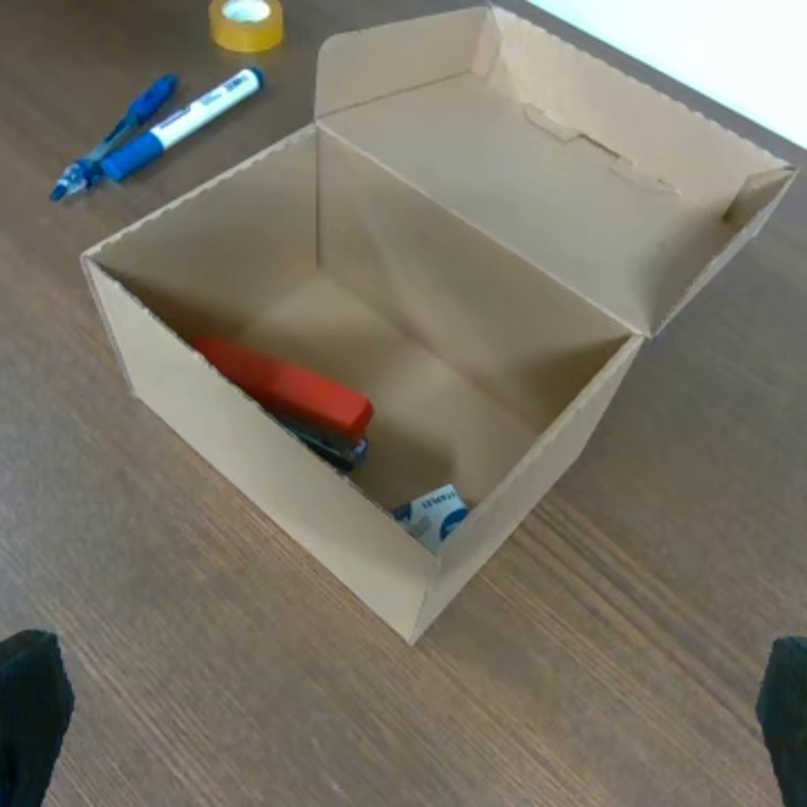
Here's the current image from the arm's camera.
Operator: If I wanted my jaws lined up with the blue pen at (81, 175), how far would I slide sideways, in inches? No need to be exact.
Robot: My estimate is 8 inches left.
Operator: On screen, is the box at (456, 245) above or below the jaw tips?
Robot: The box at (456, 245) appears above the jaw tips in the image.
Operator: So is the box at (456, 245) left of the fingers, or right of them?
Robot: The answer is right.
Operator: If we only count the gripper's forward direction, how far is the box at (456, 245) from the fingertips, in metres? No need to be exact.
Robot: About 0.27 metres, forward only.
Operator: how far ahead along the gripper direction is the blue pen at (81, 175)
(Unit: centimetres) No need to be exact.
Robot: 39 centimetres forward.
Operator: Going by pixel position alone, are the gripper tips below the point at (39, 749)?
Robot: No.
